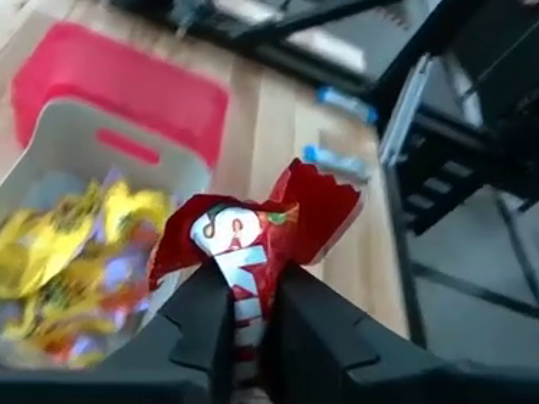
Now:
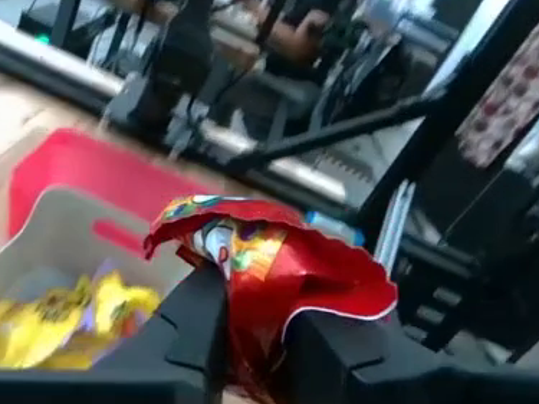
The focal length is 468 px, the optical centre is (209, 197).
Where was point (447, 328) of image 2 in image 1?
[454, 198]
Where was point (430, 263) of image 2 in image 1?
[444, 136]
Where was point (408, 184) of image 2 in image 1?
[427, 60]
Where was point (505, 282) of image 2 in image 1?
[519, 154]
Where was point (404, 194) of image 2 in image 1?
[422, 71]
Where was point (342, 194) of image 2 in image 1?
[360, 66]
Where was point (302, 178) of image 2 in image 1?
[319, 51]
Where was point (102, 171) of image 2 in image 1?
[105, 66]
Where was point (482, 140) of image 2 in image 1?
out of view
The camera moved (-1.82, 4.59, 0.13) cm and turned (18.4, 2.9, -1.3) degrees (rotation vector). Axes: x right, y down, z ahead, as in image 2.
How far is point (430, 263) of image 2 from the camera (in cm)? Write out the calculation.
In image 1: (444, 136)
Lens distortion: small
Without the rotation = (444, 136) rotated by (-18.4, -2.9, 1.3) degrees = (417, 293)
Disparity in y = 293 - 263 = 30 px
Pixels from centre = 293 - 197 = 96 px
Depth = (focal length * move down - pixels from centre * move ahead) / disparity = (468 * 4.59 - 96 * 0.13) / 30 = (2148.12 - 12.48) / 30 = 2135.64 / 30 = 71.2 cm
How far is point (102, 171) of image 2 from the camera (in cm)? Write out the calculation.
In image 1: (105, 66)
Lens distortion: small
Without the rotation = (105, 66) rotated by (-18.4, -2.9, 1.3) degrees = (85, 216)
Disparity in y = 216 - 171 = 45 px
Pixels from centre = 216 - 197 = 19 px
Depth = (focal length * move down - pixels from centre * move ahead) / disparity = (468 * 4.59 - 19 * 0.13) / 45 = (2148.12 - 2.47) / 45 = 2145.65 / 45 = 47.7 cm
